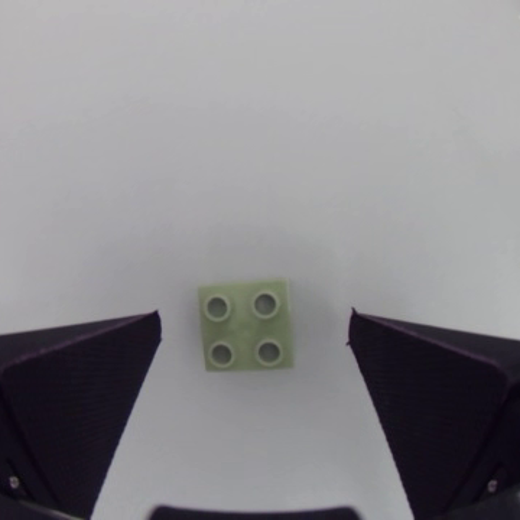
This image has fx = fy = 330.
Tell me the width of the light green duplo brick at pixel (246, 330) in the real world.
2.9 centimeters
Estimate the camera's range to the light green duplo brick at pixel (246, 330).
10.4 centimeters
